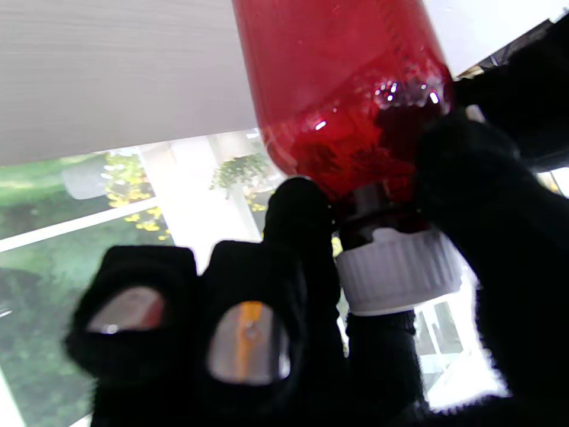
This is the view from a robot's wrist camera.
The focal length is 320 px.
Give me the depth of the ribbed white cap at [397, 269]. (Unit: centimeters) 8.5 cm
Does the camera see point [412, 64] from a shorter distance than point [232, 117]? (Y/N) Y
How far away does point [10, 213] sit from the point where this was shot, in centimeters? 34.7 cm
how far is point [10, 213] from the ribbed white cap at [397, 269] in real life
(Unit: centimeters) 42.0 cm
